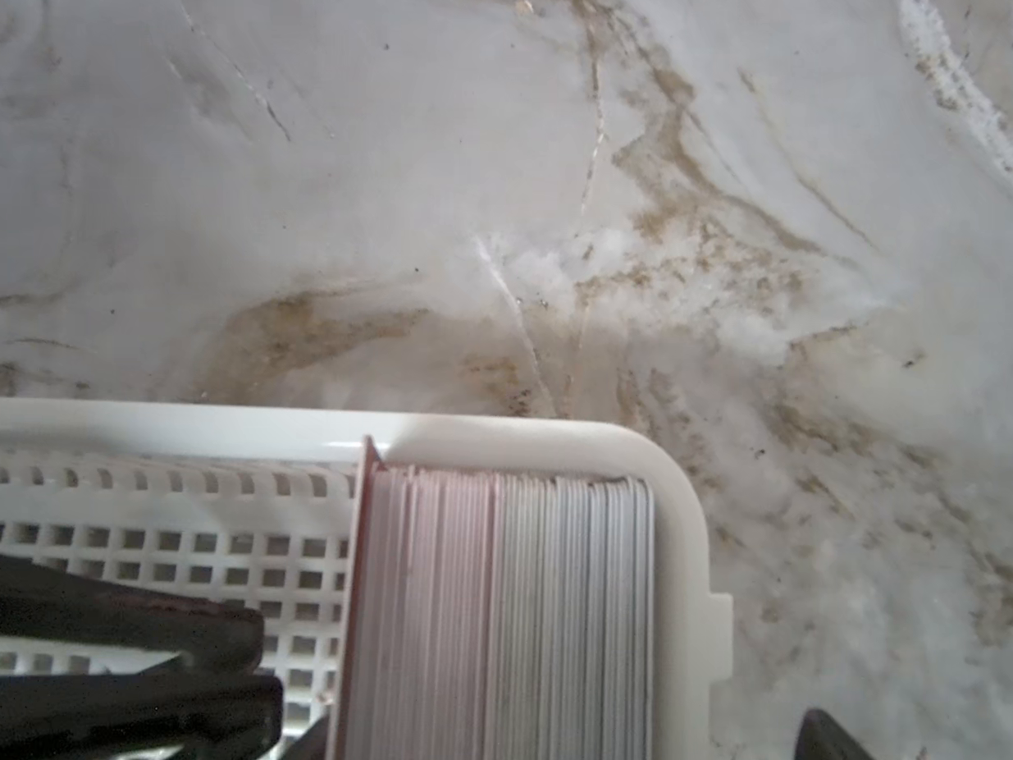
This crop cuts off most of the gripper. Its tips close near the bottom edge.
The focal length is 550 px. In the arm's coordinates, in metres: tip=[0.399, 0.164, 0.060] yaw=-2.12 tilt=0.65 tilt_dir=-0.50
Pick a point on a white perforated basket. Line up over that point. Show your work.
White perforated basket: at (188, 500)
Going straight down, the gripper lands at: (577, 745)
Error right in the picture ~ -0.103 m
Error up in the picture ~ 0.040 m
Picture right, in the arm's axes = (cos(yaw), sin(yaw)) = (cos(-2.12), sin(-2.12)) = (-0.522, -0.853)
Picture up, in the arm's axes = (-sin(yaw), cos(yaw)) = (0.853, -0.522)
Move = error right * picture right + error up * picture up = -0.103 * (-0.522, -0.853) + 0.040 * (0.853, -0.522) = (0.088, 0.067) m
Target = tip + move = (0.399, 0.164) + (0.088, 0.067) = (0.487, 0.231) m
Distance to move = sqrt(0.088**2 + 0.067**2) = 0.111 m
Lined up before the move (within 0.02 m)? 0.111 >= 0.02, so no
